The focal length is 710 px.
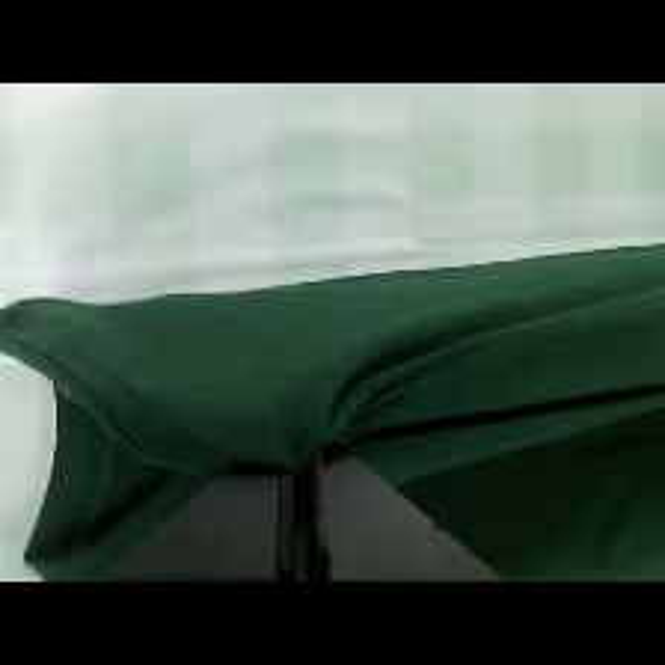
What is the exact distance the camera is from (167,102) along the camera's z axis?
0.344 m

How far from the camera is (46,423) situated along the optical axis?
333 millimetres

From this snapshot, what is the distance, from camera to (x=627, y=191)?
1.406ft

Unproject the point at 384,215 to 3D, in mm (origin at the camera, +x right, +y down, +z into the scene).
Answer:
(40, -69, 381)

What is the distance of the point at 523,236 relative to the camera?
408 millimetres

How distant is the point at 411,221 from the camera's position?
15.18 inches

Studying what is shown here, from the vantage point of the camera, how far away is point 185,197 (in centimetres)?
34.8

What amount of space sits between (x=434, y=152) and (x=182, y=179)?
139 mm

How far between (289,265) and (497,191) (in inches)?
5.10

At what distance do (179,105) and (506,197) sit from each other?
18.6 cm

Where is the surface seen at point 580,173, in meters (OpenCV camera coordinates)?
(0.159, -0.100, 0.418)

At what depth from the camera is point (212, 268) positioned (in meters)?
0.353

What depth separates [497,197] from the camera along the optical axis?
15.80 inches

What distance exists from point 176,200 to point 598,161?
0.819 ft

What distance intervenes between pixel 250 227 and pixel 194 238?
29 millimetres

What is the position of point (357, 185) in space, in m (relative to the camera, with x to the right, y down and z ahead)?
(0.025, -0.084, 0.375)

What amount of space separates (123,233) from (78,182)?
30mm

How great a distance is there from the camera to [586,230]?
42.1 centimetres
